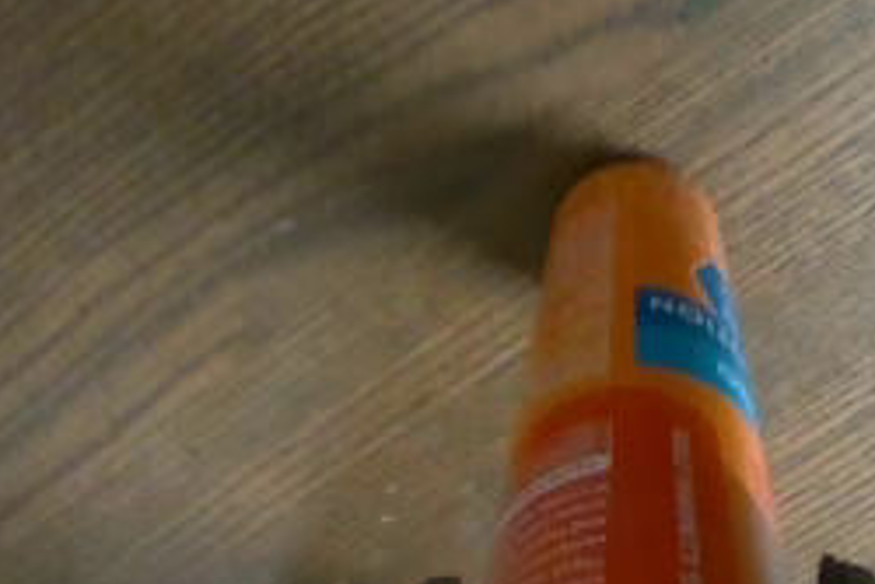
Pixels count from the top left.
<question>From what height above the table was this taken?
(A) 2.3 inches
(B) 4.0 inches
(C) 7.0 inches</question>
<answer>(C)</answer>
